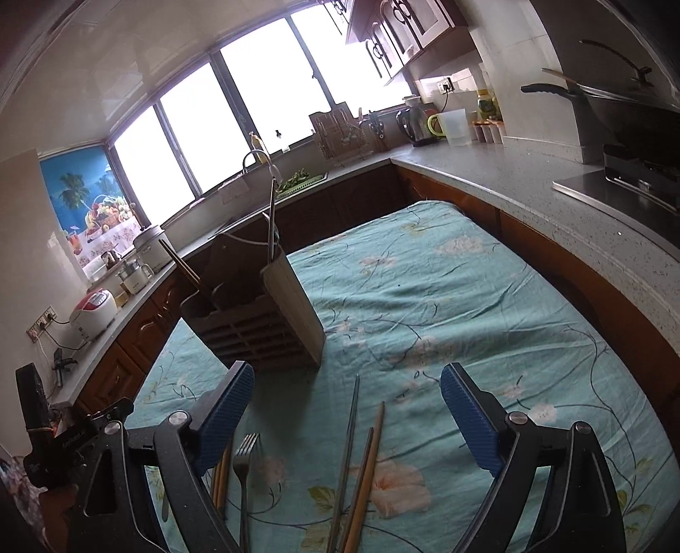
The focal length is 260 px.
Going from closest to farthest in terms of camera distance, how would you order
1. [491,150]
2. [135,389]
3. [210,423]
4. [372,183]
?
[210,423], [491,150], [135,389], [372,183]

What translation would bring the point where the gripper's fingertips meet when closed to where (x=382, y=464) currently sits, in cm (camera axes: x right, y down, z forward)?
(3.0, 10.7, 5.4)

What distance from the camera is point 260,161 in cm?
159.4

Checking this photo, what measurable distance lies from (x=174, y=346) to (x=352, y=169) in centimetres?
113.7

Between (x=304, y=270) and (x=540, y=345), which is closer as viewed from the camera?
(x=540, y=345)

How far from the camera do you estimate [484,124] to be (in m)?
0.742

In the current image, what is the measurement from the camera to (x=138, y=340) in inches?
37.86

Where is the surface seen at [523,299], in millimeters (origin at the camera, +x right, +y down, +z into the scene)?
(208, 8, 254)

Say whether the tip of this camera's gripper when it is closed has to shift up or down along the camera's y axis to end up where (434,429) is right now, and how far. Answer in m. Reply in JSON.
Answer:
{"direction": "down", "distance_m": 0.080}

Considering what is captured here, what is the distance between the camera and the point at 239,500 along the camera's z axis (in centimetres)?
18.6

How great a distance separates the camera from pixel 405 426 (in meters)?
0.205

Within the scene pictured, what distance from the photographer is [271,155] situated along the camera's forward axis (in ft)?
5.423

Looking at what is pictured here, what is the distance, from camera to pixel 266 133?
165.6cm

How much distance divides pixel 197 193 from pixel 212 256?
2.017 meters

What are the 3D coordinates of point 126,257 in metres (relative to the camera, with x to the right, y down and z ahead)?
(-1.693, -0.263, 1.492)

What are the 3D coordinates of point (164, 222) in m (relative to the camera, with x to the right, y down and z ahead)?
(-1.655, -0.634, 1.922)

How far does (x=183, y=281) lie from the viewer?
1.428 meters

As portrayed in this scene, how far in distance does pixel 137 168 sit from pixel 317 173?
1.745m

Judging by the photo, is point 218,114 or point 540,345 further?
point 218,114

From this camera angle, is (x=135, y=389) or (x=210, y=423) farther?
(x=135, y=389)

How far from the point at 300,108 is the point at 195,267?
1.356 meters

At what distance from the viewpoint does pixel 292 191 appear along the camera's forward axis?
1.343 metres

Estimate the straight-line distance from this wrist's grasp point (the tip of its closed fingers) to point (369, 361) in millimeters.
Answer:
163

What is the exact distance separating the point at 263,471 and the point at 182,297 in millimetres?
1490

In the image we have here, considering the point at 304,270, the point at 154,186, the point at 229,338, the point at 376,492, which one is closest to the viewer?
the point at 376,492

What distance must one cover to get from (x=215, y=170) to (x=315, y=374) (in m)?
2.101

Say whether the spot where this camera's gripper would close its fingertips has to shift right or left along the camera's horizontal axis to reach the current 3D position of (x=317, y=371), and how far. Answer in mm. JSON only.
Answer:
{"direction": "left", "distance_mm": 34}
